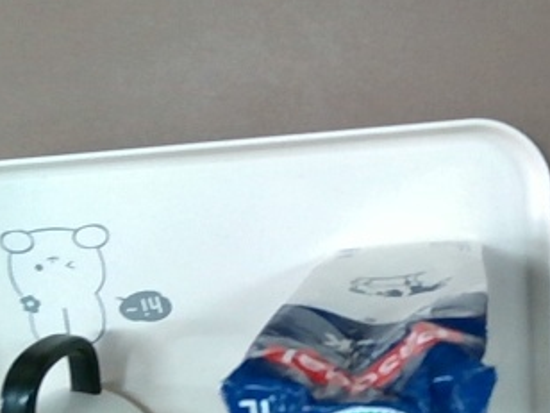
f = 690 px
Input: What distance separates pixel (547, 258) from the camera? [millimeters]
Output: 304
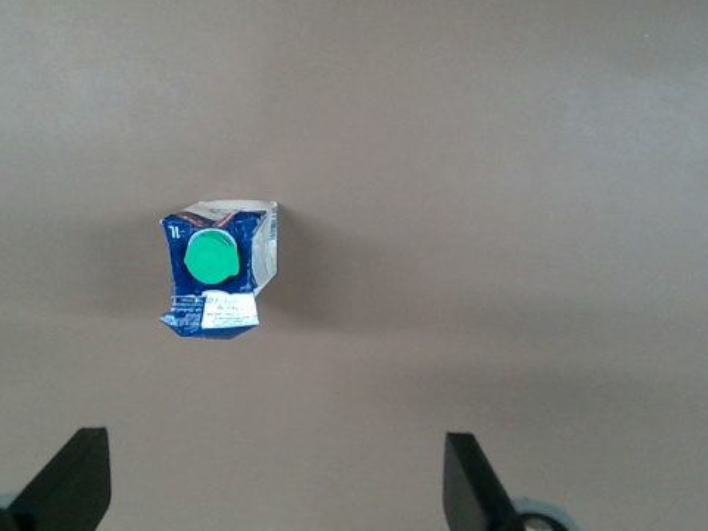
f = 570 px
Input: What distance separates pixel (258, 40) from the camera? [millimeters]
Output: 511
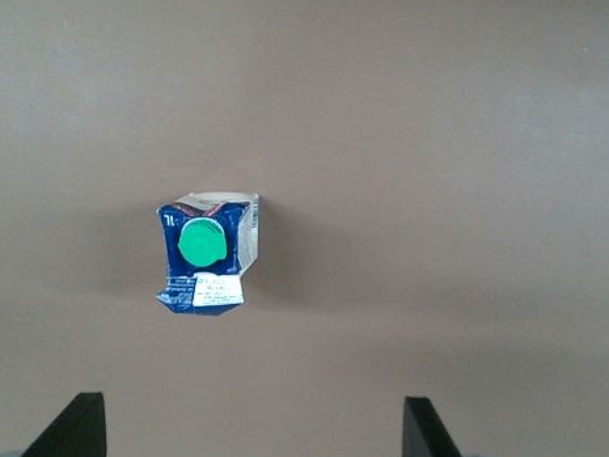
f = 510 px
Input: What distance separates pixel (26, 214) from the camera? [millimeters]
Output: 537
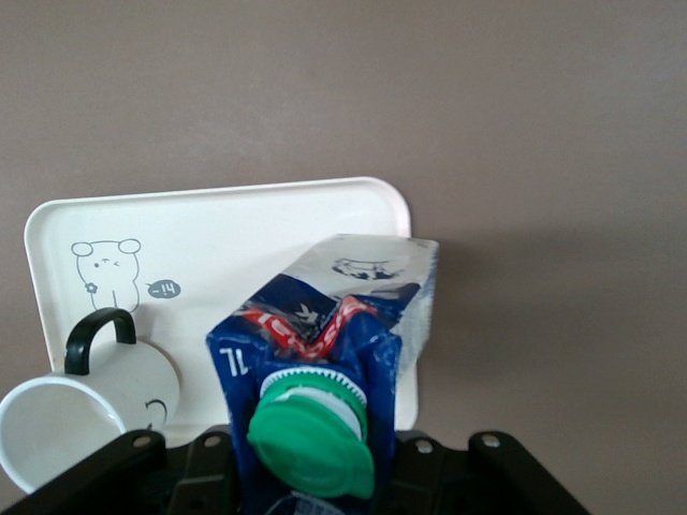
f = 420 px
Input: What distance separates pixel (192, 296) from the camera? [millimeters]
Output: 343
